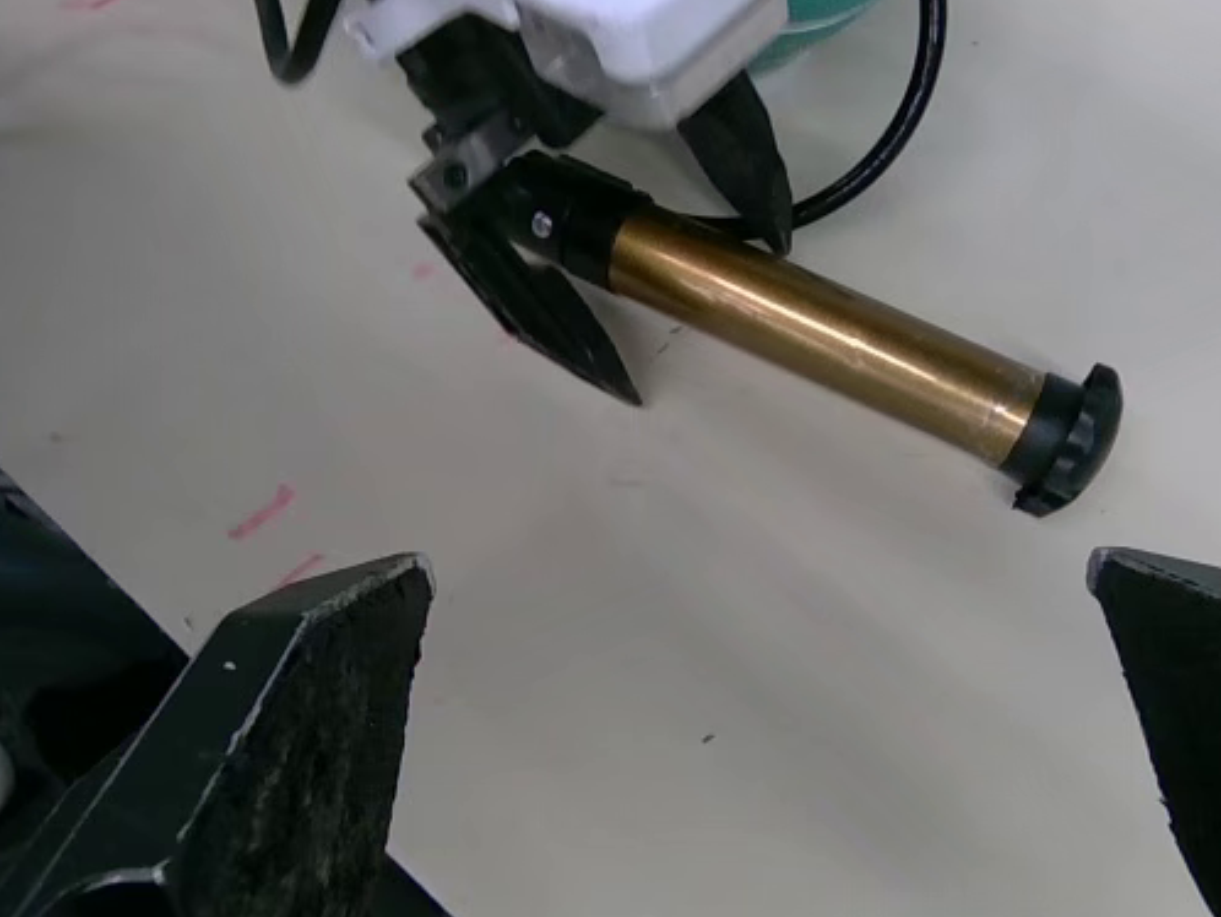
the black fitting seen at (1057,454) length: 2 inches
